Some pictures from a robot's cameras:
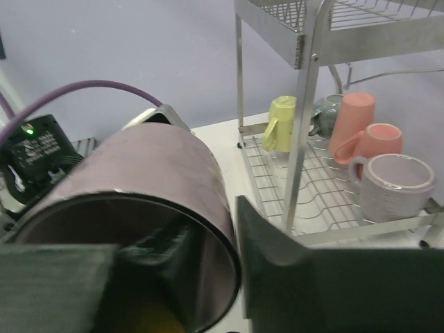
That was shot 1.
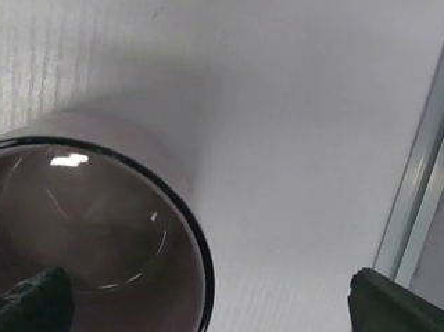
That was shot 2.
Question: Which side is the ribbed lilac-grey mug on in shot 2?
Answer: Left

